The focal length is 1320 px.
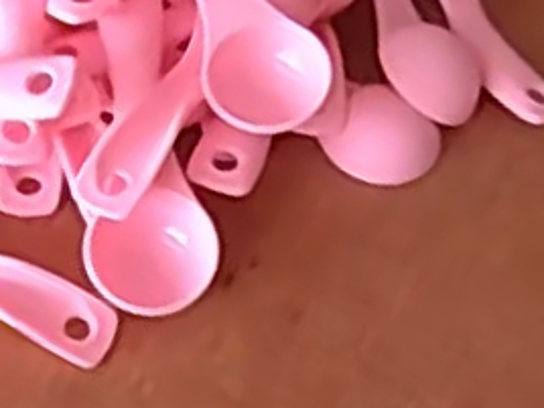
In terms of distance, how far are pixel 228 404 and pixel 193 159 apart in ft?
0.237

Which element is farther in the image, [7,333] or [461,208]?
[461,208]

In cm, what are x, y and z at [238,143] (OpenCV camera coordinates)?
(-1.0, -1.8, 38.3)

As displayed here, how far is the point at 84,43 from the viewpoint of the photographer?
395 mm

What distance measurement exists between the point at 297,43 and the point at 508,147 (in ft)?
0.256

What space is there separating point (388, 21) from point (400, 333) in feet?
0.350

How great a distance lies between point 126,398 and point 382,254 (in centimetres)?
8.7

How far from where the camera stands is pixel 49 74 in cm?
36.2

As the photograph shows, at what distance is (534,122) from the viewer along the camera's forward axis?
417mm

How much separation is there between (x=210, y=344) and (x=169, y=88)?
2.88 inches

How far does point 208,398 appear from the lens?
13.92 inches

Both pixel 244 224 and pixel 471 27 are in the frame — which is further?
pixel 471 27

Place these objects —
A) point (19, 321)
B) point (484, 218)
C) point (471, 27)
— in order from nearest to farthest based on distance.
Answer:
point (19, 321), point (484, 218), point (471, 27)

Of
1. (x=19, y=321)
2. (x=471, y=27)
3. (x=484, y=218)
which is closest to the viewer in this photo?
(x=19, y=321)

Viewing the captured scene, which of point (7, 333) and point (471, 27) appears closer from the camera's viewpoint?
point (7, 333)

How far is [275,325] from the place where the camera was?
14.58 inches

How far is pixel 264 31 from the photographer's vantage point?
38.3cm

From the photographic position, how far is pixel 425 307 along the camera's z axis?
1.235 feet

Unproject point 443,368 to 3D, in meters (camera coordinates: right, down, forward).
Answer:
(0.046, 0.044, 0.364)

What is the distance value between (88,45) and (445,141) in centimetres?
11.4

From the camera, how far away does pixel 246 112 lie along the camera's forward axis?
1.233 ft

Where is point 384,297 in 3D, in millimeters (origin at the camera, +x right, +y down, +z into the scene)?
(31, 26, 378)

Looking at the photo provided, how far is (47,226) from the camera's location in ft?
1.267
